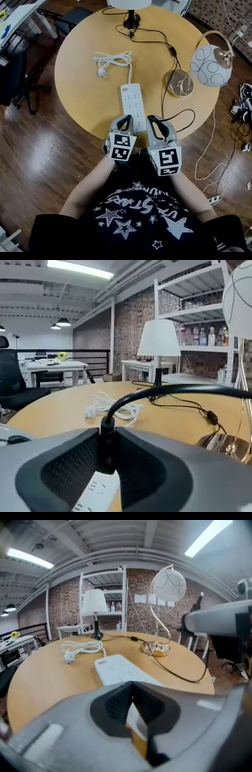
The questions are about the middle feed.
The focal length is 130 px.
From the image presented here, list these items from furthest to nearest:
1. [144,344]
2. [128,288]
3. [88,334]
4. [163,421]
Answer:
1. [88,334]
2. [128,288]
3. [144,344]
4. [163,421]

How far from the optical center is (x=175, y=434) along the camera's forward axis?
1.138 ft

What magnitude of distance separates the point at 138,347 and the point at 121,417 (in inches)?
96.03

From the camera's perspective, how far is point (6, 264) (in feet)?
4.41

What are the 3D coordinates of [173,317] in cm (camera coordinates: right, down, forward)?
(57.7, -79.0, 142.3)

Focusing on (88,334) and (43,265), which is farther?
(88,334)

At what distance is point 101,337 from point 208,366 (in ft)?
10.16

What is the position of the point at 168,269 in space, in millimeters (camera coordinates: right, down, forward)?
(785, -1918, 1716)

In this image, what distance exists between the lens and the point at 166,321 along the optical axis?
0.53 m

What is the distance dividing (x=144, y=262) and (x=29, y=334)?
436.0 cm

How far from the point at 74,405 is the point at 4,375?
1221mm

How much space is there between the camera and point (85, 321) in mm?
4559

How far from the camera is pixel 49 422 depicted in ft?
1.16

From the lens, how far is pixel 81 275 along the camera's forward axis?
2.16 meters

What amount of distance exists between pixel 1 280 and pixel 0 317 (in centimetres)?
234.9

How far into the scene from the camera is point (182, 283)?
123.6cm

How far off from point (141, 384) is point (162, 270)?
90.10 inches

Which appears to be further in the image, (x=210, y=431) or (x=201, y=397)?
(x=201, y=397)

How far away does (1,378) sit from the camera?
1033mm

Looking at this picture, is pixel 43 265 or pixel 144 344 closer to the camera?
pixel 144 344

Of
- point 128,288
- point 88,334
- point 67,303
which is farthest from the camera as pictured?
point 88,334

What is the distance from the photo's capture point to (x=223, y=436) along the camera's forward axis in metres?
0.28

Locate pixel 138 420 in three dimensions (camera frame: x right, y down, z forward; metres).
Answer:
(0.038, 0.106, 0.412)
